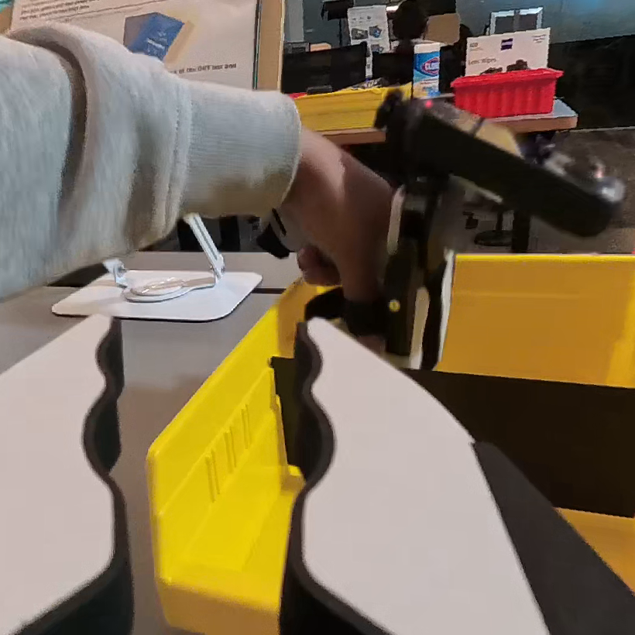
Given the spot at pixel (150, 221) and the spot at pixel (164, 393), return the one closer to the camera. The spot at pixel (150, 221)
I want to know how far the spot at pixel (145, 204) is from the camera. 300 mm
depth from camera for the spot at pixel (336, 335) 124 mm
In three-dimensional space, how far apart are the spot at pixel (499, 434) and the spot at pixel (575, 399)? 40 mm
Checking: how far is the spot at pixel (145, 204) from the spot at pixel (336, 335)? 206 mm
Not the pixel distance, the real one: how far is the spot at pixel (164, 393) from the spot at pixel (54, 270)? 228 mm
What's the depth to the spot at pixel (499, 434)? 344 mm
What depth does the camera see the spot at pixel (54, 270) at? 292 mm
